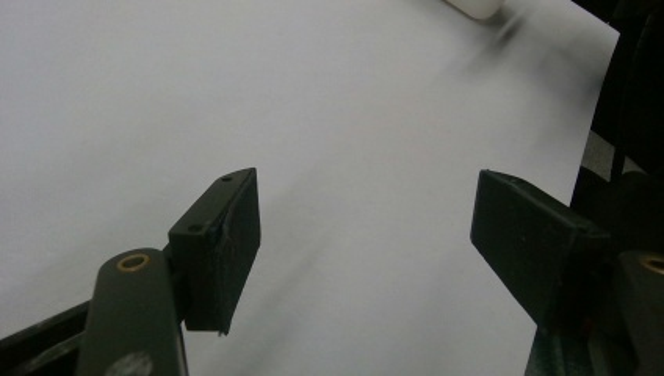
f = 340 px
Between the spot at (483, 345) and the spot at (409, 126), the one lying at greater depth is the spot at (409, 126).
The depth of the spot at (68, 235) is 14.8 cm.
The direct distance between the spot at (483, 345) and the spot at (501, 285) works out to 3.9 cm.
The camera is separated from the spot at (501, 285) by 20.0 cm.
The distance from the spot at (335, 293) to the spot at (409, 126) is 13.5 cm.
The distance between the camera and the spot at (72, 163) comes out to 16.5 cm.
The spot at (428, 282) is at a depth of 18.7 cm.
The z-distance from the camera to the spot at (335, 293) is 17.0 cm.
